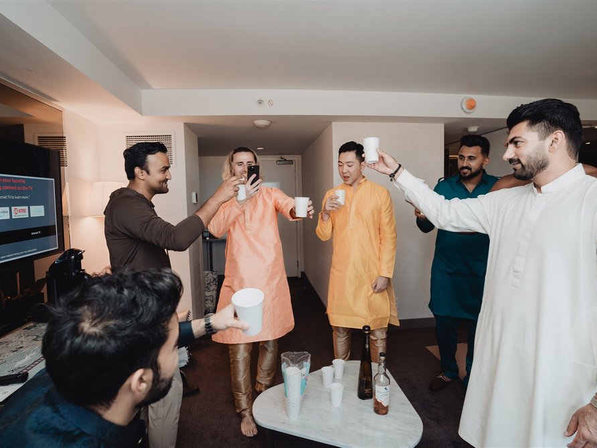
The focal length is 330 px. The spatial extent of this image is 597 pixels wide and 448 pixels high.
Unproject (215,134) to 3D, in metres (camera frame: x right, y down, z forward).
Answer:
(-0.98, -1.05, 3.95)

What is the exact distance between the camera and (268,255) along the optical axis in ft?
6.87

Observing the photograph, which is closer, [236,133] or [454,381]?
[454,381]

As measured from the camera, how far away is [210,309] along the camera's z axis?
4062 mm

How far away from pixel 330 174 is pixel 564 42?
207cm

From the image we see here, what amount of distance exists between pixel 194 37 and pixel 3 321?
78.5 inches

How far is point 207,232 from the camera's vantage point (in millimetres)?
4674

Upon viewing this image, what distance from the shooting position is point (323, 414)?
5.00 feet

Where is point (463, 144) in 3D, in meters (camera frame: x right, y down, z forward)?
(1.16, -0.56, 2.33)

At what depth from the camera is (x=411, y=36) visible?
6.83 ft

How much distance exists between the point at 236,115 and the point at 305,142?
174cm

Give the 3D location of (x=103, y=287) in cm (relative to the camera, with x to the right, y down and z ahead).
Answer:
(-44, 14, 76)

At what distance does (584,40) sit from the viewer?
216 cm

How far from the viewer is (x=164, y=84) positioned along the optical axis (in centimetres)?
288

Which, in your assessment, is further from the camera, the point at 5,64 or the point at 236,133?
the point at 236,133

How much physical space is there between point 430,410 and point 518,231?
1521 mm

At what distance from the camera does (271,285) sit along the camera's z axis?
211 centimetres

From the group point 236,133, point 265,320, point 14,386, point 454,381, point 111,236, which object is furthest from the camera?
point 236,133

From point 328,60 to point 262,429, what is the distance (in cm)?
252

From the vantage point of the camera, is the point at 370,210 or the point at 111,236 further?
the point at 370,210

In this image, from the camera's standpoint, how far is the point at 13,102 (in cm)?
206

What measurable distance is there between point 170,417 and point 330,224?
1494 millimetres

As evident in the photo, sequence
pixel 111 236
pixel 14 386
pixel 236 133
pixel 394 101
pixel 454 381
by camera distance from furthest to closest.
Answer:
pixel 236 133 → pixel 394 101 → pixel 454 381 → pixel 111 236 → pixel 14 386
